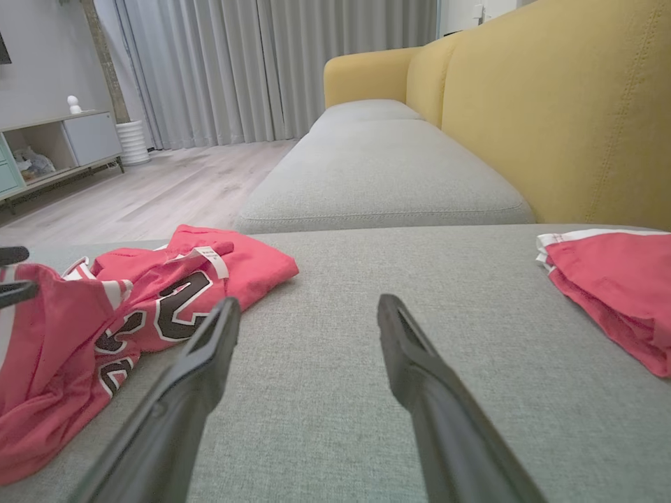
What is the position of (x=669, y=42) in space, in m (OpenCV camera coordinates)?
(0.404, -0.253, 0.444)

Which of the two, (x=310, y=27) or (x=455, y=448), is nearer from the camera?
(x=455, y=448)

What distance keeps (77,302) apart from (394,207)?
50.1 cm

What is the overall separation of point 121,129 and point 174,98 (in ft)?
2.81

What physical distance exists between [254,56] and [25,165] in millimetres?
2167

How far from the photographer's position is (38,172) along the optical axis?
2144 millimetres

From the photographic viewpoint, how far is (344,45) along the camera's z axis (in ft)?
10.61

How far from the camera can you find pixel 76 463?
167 mm

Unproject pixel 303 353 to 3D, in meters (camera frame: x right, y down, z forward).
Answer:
(-0.022, 0.070, 0.230)

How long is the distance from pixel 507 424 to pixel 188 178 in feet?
8.45

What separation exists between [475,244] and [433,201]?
9.73 inches

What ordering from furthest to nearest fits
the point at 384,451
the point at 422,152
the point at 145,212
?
the point at 145,212, the point at 422,152, the point at 384,451

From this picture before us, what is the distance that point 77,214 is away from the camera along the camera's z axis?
186.6cm

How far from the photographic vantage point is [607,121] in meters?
0.51

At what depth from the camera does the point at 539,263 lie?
1.095 feet

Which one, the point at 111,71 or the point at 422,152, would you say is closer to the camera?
the point at 422,152

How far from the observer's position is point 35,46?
231.4cm

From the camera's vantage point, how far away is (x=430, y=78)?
5.615 feet

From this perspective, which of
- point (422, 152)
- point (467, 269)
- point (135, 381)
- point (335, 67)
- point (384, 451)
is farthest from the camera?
point (335, 67)

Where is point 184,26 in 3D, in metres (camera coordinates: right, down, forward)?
(-1.417, -2.116, 3.231)

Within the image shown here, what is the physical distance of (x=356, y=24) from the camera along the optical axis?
10.371 feet

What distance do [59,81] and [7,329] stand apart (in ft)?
10.93

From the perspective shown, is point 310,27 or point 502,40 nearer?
point 502,40
